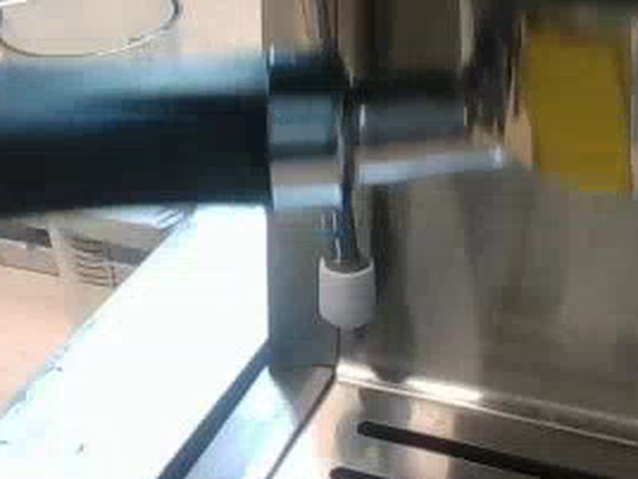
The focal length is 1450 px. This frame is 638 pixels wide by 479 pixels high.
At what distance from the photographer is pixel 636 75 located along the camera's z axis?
0.202 m

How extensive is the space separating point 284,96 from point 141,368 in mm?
160

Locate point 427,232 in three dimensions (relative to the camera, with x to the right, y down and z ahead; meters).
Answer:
(0.024, -0.002, 0.327)

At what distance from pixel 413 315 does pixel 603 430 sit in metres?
0.050

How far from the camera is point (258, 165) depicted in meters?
0.232

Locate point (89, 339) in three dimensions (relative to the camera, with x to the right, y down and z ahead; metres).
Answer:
(-0.060, 0.026, 0.386)

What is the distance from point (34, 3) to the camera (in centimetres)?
42.5

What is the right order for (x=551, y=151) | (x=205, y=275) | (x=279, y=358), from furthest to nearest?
(x=205, y=275) → (x=279, y=358) → (x=551, y=151)

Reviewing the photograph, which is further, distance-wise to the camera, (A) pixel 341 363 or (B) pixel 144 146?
(A) pixel 341 363

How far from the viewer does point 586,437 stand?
33.1 cm

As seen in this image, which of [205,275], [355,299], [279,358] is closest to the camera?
[355,299]

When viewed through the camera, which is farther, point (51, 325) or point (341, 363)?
point (51, 325)

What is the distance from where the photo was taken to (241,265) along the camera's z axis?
409 mm

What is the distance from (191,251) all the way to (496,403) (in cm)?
11.4

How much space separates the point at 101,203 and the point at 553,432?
0.141 metres

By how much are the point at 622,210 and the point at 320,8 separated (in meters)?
0.076

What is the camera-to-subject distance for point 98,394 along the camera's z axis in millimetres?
365

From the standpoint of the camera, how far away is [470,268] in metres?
0.328

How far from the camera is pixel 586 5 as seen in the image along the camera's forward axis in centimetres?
19.9

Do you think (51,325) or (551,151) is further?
(51,325)

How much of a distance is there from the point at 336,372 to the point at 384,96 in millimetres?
137

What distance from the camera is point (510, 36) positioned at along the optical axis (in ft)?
0.691

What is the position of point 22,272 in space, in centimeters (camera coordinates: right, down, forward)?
(-10.3, 1.1, 51.0)
